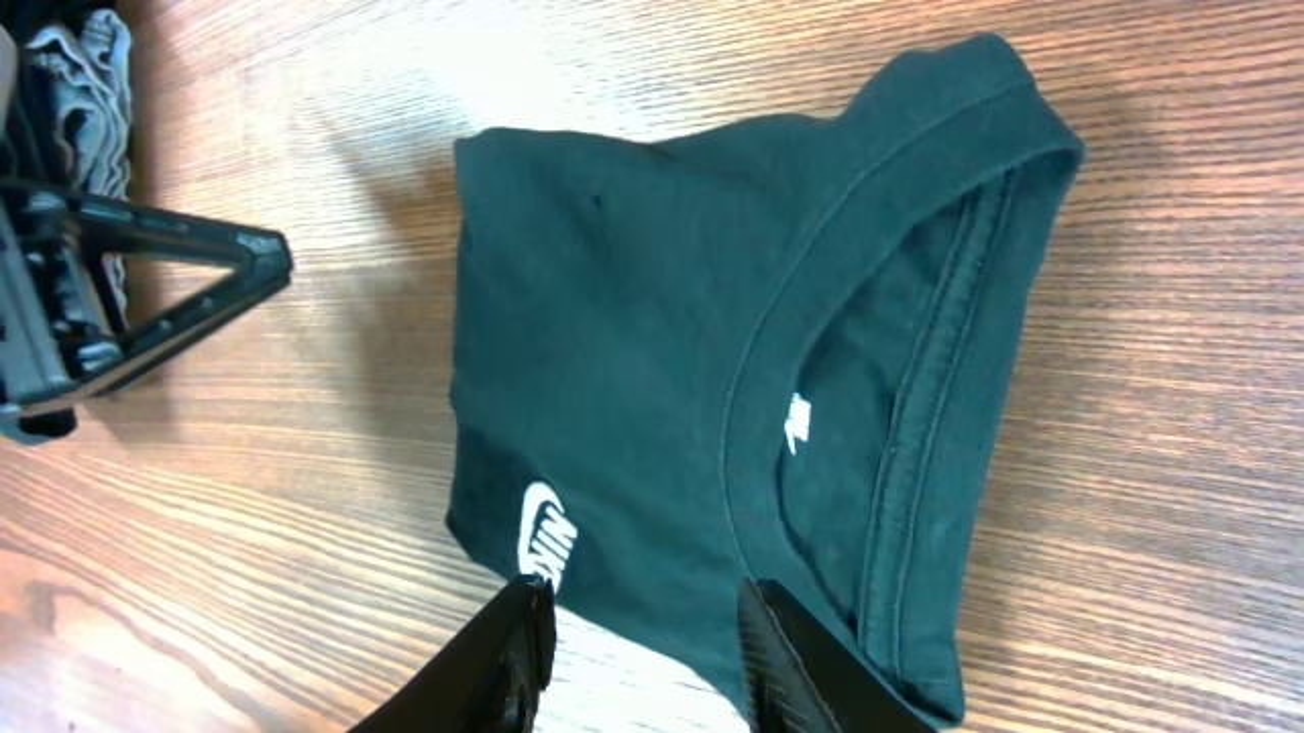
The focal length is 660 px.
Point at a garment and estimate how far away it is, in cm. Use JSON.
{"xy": [767, 265], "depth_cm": 19.7}
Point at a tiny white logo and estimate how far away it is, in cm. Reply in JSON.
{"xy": [545, 542], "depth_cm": 25.7}
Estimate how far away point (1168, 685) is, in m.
0.174
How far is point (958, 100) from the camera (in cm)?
16.4
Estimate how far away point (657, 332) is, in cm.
22.1
